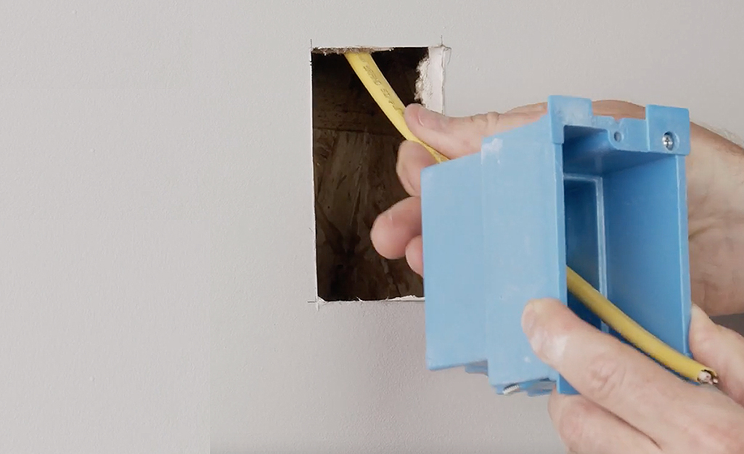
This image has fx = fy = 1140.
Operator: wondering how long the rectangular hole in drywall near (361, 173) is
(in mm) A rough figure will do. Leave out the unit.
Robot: 107
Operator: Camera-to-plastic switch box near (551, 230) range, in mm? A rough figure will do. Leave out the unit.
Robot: 326
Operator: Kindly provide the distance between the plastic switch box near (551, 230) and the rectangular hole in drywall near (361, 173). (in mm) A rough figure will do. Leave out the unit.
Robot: 181
